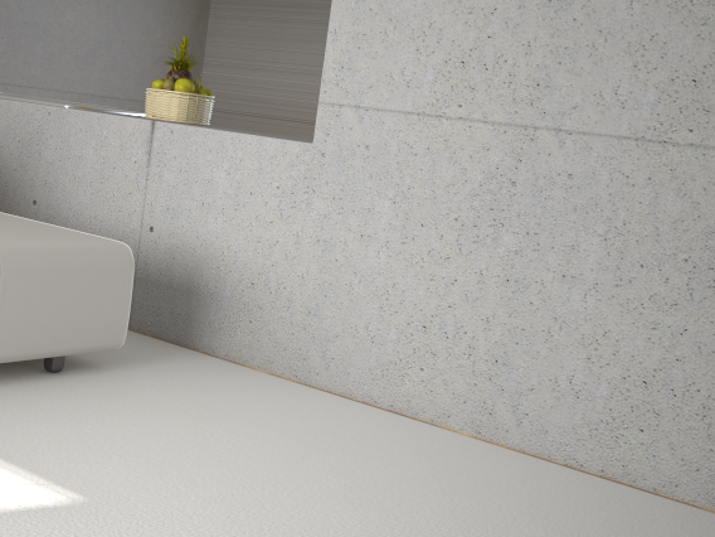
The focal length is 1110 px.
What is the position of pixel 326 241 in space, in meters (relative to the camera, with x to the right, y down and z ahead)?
(-0.13, -0.11, 4.67)

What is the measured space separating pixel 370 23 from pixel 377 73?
0.21 m

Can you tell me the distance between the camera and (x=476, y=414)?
4.31m

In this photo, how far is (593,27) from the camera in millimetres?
4013

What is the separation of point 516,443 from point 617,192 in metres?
1.00

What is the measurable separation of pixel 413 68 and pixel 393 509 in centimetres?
185

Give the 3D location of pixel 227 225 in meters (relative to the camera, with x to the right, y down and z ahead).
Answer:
(-0.59, -0.19, 4.97)

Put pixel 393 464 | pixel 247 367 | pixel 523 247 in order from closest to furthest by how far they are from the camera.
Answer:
pixel 393 464
pixel 523 247
pixel 247 367

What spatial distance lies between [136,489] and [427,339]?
158 centimetres

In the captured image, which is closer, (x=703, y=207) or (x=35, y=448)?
(x=35, y=448)

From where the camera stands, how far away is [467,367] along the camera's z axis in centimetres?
433

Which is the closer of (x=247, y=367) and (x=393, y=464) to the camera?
(x=393, y=464)

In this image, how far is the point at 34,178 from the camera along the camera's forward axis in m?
5.68

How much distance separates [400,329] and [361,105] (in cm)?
93

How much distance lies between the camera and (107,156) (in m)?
5.38

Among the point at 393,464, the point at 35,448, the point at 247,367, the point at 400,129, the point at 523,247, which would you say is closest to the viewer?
the point at 35,448

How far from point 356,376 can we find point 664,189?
145 cm

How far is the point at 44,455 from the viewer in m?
3.33

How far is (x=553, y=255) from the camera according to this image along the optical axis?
4124 millimetres

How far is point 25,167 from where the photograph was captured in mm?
5716

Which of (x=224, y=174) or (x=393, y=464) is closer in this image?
(x=393, y=464)

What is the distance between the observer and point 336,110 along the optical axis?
15.2 feet

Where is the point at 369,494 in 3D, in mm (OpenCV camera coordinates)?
(33, 689, 3452)
